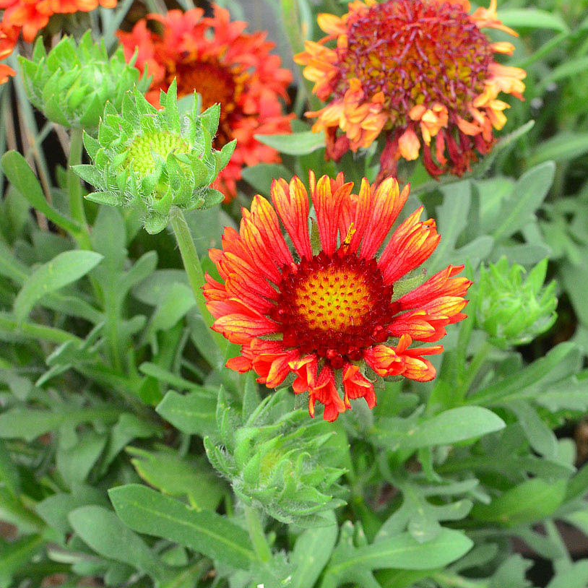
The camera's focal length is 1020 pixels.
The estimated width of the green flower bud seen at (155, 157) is 3.2 centimeters.
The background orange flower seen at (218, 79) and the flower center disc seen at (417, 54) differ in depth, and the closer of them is the flower center disc.
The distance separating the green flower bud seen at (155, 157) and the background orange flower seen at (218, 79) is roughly 13.7 centimeters.
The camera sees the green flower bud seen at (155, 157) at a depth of 19.8 centimeters.
